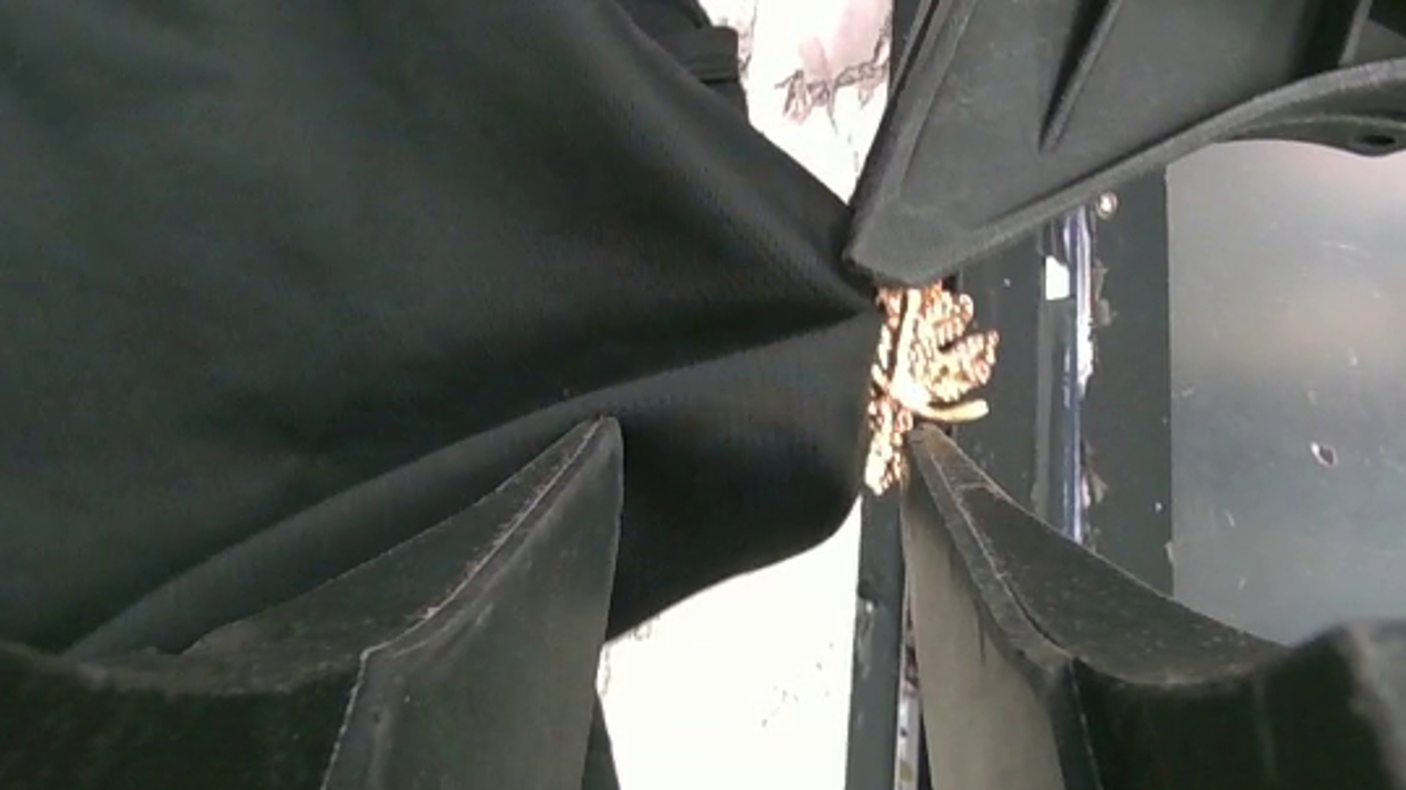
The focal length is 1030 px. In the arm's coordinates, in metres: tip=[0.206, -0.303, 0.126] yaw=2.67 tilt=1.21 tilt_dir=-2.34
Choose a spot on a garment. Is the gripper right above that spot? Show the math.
Garment: at (345, 204)
Where the gripper would land: (484, 491)
Offset right in the image ≈ -0.038 m
Offset up in the image ≈ 0.059 m
Image right, in the arm's axes = (cos(yaw), sin(yaw)) = (cos(2.67), sin(2.67)) = (-0.891, 0.454)
Image up, in the arm's axes = (-sin(yaw), cos(yaw)) = (-0.454, -0.891)
Move = offset right × image right + offset up × image up = -0.038 × (-0.891, 0.454) + 0.059 × (-0.454, -0.891) = (0.007, -0.070) m
Target = tip + move = (0.206, -0.303) + (0.007, -0.070) = (0.213, -0.373) m
Length of the move = √(0.007² + (-0.070)²) = 0.070 m
Lined up (within 0.02 m)? 0.070 ≥ 0.02, so no
